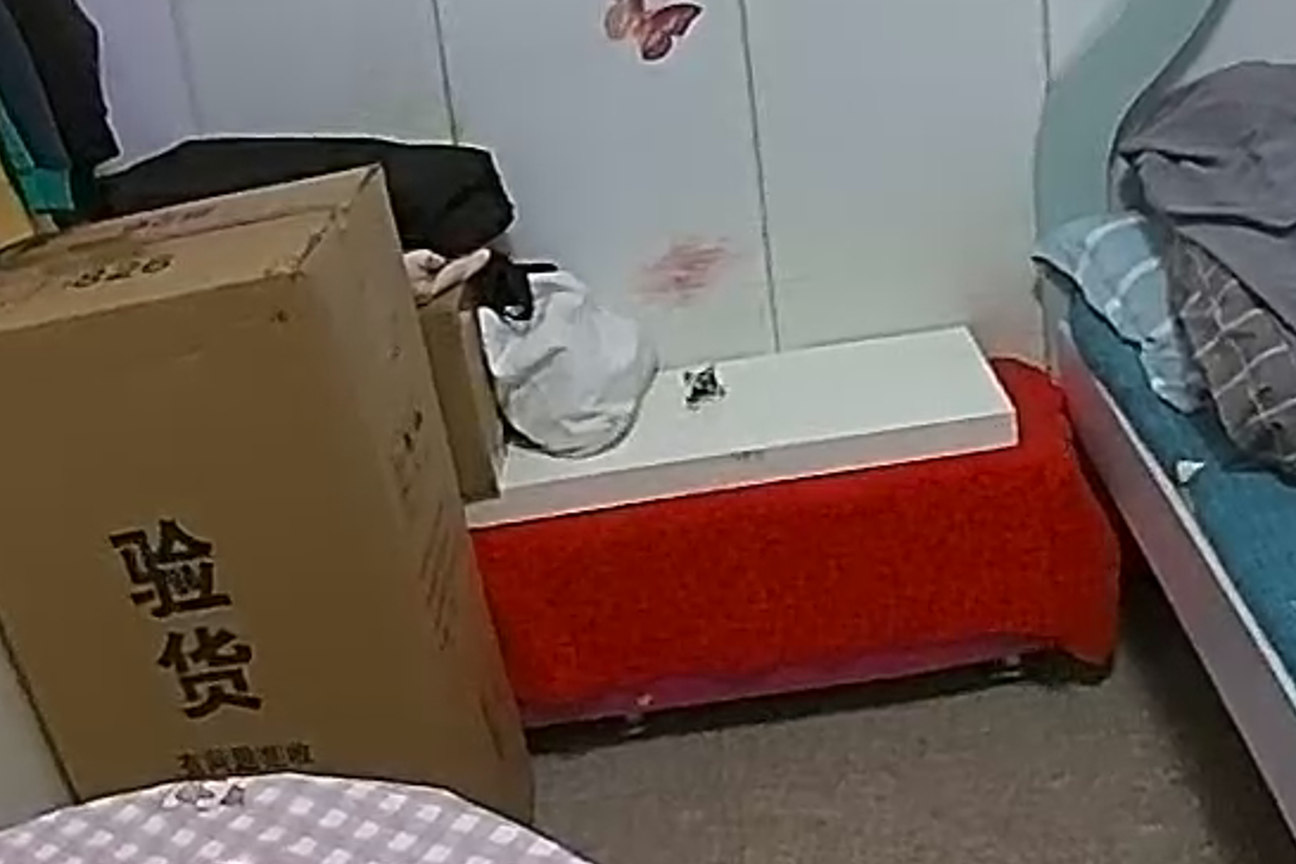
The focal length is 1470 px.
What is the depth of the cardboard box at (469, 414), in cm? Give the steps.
True span ≈ 24.5 cm
Opposite edges: (441, 296), (489, 495)
Span in the image = sqrt((489 - 441)^2 + (495 - 296)^2) = 205 px
Distance = focal length * true span / span in the image = 1470 * 24.5 / 205 = 175.7 cm
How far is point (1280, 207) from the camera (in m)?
1.53
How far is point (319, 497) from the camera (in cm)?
129.6
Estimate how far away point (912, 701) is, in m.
1.92
